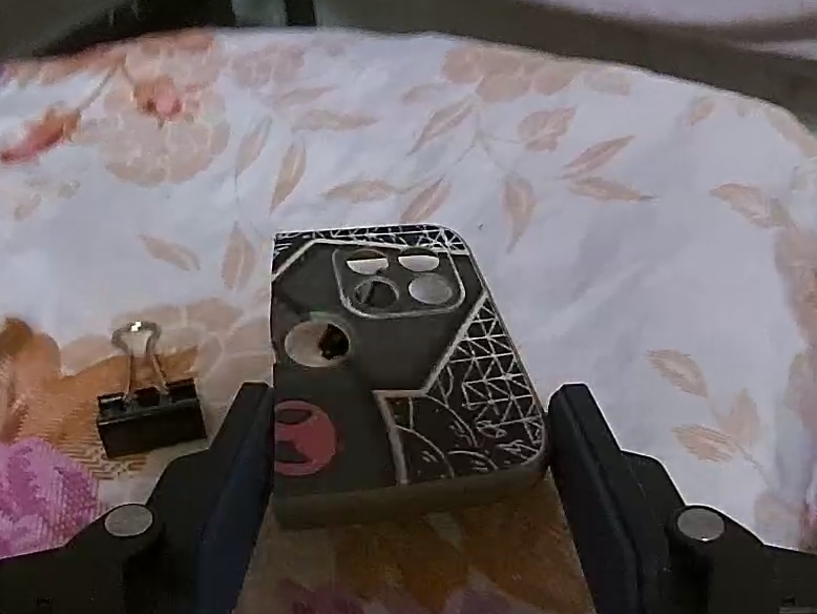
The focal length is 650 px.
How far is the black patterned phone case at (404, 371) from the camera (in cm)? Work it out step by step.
True size ≈ 4.0 cm
Endpoints: (274, 380), (521, 363)
Size in the image = √((521 − 274)² + (380 − 363)²) = 248 px
Distance = focal length × true size / size in the image = 650 × 4.0 / 248 = 10.5 cm
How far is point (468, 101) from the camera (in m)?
0.232
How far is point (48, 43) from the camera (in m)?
1.167
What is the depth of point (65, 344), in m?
0.157
